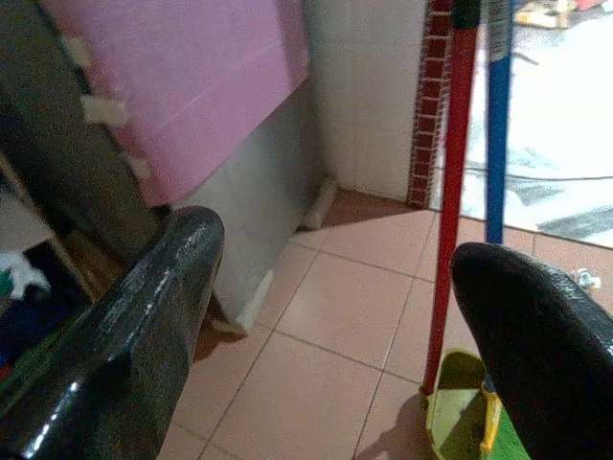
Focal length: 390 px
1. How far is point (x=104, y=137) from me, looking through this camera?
57.7 centimeters
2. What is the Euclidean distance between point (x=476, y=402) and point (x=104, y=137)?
85.7 centimeters
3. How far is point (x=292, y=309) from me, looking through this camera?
102.7 centimeters
